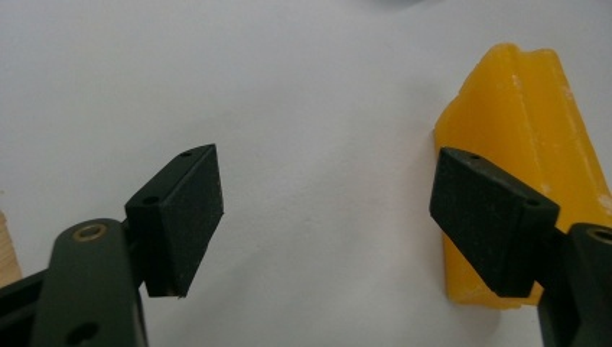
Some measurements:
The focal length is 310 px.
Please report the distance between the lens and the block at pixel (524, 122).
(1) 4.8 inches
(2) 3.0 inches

1

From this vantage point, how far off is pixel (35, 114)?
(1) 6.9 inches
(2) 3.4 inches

1

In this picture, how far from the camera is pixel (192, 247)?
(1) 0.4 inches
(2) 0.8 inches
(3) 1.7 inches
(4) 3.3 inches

4

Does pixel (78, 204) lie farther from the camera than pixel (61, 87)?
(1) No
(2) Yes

1

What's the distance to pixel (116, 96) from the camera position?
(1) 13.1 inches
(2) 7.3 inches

2

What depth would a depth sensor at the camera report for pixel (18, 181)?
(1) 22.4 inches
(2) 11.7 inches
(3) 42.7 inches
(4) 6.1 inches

4

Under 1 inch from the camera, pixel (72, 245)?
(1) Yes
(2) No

2

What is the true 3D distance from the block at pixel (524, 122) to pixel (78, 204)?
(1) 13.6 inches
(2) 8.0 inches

2

